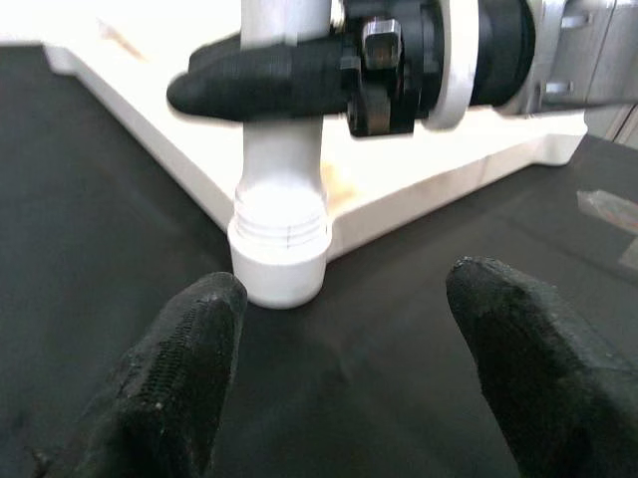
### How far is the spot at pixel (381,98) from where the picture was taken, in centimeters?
13.7 centimeters

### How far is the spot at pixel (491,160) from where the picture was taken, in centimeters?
32.2 centimeters

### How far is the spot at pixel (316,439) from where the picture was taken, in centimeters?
15.7 centimeters

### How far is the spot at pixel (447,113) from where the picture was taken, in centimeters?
14.0 centimeters

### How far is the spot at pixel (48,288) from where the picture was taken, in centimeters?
20.6 centimeters

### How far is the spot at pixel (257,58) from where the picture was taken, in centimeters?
13.3 centimeters

